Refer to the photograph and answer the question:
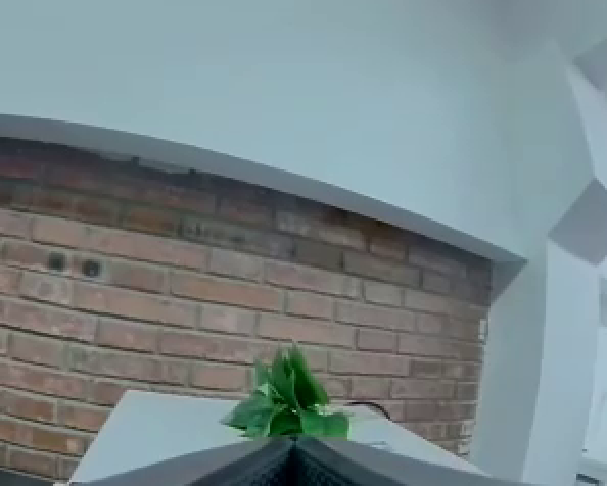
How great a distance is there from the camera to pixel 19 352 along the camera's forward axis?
43.2cm

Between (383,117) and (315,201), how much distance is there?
243 millimetres

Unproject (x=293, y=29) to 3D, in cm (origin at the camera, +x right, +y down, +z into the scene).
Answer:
(-2.0, -48.2, 63.8)

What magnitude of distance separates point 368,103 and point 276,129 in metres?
0.239

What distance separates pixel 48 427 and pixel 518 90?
63.63 inches

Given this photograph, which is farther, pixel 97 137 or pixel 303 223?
pixel 303 223

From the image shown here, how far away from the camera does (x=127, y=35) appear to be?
19.75 inches

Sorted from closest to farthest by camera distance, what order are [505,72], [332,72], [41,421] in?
[41,421] < [332,72] < [505,72]

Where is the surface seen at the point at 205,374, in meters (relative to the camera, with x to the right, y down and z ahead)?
(-0.195, 0.258, 0.553)

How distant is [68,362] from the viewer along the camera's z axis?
1.525 ft

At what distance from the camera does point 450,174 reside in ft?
2.354

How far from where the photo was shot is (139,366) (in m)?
0.512

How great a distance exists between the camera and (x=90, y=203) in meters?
0.540

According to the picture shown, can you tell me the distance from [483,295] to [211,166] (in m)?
0.857

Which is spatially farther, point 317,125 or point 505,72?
point 505,72

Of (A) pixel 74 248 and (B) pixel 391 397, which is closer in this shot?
(A) pixel 74 248

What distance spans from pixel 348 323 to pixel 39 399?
2.207ft

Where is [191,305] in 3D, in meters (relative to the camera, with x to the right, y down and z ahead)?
(-0.221, 0.119, 0.573)

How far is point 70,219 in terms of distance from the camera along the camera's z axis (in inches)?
20.48

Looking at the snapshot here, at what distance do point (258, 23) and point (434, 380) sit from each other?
0.975 m

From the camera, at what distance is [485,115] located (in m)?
0.841

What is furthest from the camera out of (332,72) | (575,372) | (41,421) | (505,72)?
(505,72)

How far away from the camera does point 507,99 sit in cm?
92.8
